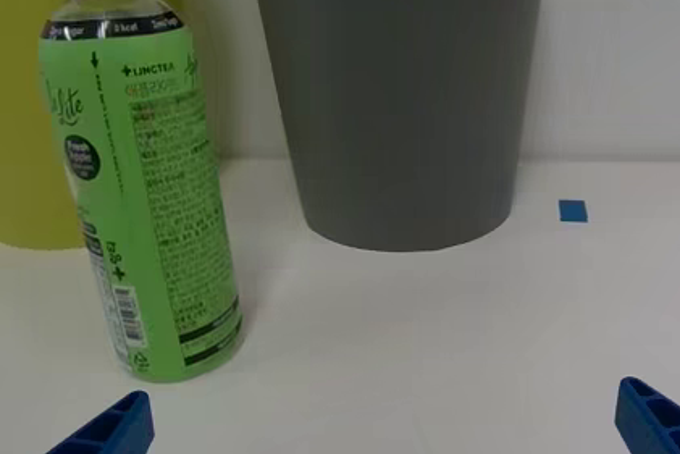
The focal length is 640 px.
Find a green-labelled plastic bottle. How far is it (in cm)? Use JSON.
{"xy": [142, 160], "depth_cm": 25.8}
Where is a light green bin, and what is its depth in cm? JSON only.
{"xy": [28, 138], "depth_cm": 40.6}
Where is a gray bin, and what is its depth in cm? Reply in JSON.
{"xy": [402, 49], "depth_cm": 35.4}
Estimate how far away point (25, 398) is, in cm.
30.0
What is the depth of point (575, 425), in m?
0.269
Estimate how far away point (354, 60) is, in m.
0.361
